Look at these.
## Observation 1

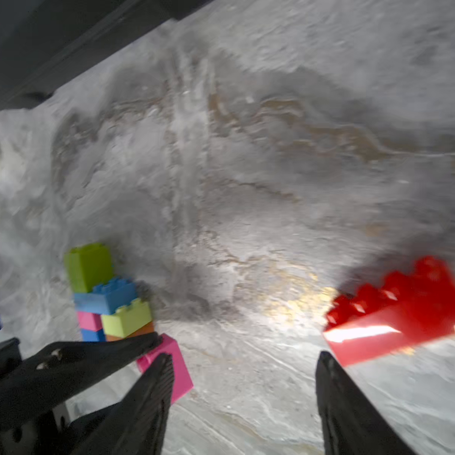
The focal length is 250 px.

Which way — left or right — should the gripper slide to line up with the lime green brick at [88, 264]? left
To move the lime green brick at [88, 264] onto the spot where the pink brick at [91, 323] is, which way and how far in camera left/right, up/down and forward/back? right: 0.0 centimetres / down: 5.7 centimetres / forward: 0.4 centimetres
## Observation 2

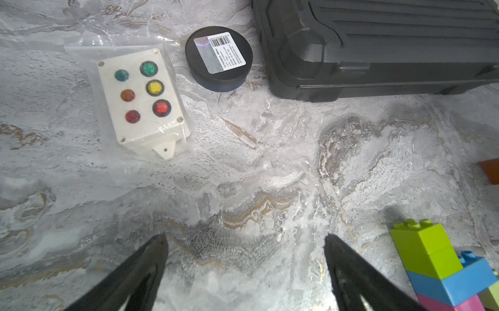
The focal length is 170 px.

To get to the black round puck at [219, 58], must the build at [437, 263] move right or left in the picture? left
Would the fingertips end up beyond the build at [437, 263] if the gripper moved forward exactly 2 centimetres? no
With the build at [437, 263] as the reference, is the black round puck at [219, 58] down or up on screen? up
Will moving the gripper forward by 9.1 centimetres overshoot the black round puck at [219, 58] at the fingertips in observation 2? no
